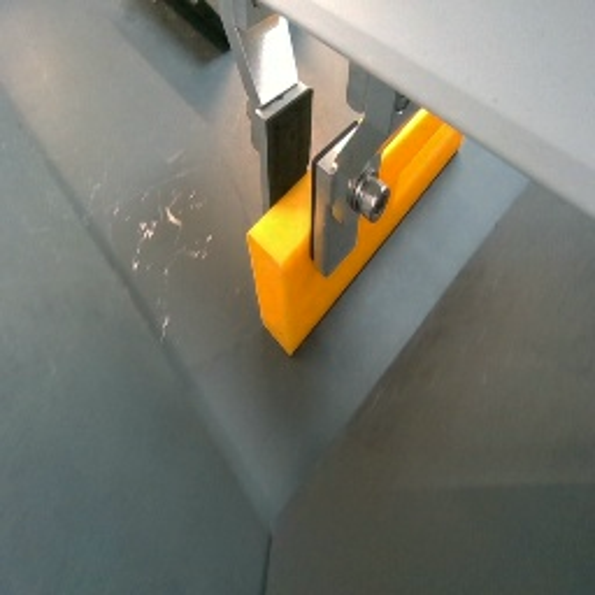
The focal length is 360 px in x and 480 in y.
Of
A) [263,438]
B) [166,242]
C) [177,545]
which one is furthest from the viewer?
[166,242]

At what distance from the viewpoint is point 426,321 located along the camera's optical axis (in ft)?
0.549

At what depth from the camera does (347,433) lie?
0.146 meters

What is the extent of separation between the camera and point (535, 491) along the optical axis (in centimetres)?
8.8

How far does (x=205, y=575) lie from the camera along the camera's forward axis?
0.365 ft

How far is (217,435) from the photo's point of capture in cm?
15.9

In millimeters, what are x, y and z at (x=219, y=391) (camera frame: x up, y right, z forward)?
(-33, -33, 167)

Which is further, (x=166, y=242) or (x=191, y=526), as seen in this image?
(x=166, y=242)

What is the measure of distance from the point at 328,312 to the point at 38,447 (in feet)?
0.406

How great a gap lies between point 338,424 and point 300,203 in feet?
0.243

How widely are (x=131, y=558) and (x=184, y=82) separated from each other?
23.2 cm

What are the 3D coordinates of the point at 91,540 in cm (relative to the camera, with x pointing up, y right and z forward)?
(-5.1, -5.6, 10.0)

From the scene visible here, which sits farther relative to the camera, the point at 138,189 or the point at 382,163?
the point at 138,189

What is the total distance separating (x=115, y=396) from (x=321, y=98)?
192mm

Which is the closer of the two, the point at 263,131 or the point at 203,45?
the point at 263,131

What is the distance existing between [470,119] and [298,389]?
120 millimetres

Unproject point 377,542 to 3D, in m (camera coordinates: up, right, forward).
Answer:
(-0.053, 0.025, 0.104)

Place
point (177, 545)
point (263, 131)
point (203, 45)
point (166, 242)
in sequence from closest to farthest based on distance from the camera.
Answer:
point (177, 545), point (263, 131), point (166, 242), point (203, 45)

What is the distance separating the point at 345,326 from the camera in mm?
179

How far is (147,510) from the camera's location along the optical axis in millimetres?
114

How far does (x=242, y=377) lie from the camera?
0.556ft

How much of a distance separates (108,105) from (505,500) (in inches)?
10.90

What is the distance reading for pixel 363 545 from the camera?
106 millimetres
